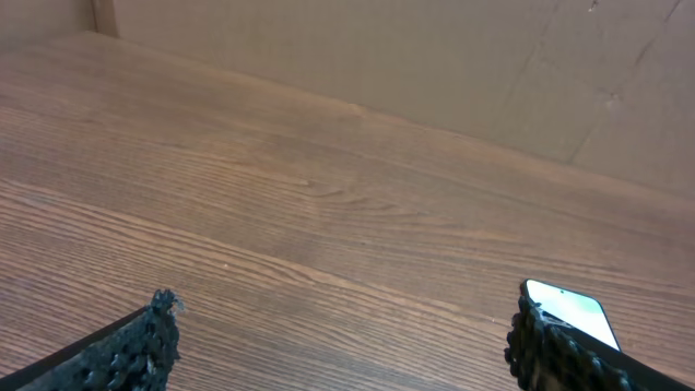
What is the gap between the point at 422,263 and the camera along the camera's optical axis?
34.3 centimetres

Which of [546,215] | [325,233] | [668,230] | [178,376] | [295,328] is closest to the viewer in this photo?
[178,376]

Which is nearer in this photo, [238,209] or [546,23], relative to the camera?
[238,209]

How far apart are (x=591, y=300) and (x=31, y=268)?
0.475m

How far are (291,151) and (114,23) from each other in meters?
0.441

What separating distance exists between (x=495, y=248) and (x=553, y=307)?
0.268 feet

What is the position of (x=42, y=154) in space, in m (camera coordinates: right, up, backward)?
(-0.304, 0.041, -0.351)

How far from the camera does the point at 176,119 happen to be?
1.483 ft

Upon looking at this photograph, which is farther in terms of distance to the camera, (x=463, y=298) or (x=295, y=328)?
(x=463, y=298)

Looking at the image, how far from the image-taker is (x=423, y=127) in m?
0.596

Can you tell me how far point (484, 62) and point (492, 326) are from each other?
1.342ft

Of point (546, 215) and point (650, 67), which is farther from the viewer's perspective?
point (650, 67)

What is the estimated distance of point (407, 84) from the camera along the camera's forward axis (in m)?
0.583

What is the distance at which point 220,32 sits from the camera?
1.918 ft

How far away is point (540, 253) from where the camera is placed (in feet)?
1.289

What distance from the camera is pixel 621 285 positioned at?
1.246ft

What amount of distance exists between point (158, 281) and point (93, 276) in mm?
45

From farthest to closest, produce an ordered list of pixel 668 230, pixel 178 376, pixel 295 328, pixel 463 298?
1. pixel 668 230
2. pixel 463 298
3. pixel 295 328
4. pixel 178 376

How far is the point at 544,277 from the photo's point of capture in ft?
1.193

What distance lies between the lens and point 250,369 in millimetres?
233

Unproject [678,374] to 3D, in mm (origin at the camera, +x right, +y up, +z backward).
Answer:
(285, -154, -303)

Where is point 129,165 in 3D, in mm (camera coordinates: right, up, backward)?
(-225, 31, -365)

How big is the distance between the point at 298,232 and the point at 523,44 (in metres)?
0.442
